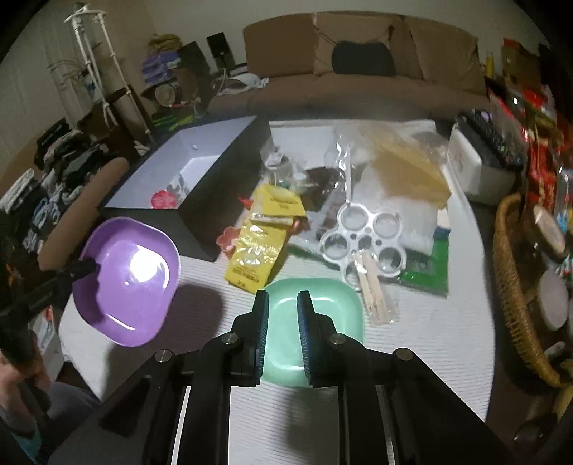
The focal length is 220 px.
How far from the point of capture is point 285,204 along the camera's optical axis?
0.306 m

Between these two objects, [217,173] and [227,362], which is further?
[217,173]

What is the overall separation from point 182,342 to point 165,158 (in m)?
0.467

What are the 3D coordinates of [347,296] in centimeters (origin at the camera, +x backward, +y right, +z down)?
(-25.5, 8.0, 7.2)

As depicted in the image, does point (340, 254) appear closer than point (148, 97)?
Yes

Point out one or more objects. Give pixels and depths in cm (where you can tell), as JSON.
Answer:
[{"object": "green plate", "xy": [315, 311]}, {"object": "wicker basket", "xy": [516, 286]}, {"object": "box", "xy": [215, 186], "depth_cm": 31.4}, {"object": "white ring-shaped plastic holder", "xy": [362, 240]}]

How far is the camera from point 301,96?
938 millimetres

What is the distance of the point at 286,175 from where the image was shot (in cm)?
36.3

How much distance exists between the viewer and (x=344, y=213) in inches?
11.27

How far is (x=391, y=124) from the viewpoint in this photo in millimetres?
493

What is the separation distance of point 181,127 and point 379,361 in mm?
670

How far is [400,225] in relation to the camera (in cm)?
25.3

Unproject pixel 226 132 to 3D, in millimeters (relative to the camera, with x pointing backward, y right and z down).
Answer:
(-504, -139, -265)

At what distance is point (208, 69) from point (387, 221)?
2165mm

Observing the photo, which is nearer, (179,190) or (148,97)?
(179,190)

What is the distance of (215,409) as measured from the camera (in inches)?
1.78

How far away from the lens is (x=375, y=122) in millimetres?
523

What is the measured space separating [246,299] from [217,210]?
5.53 inches
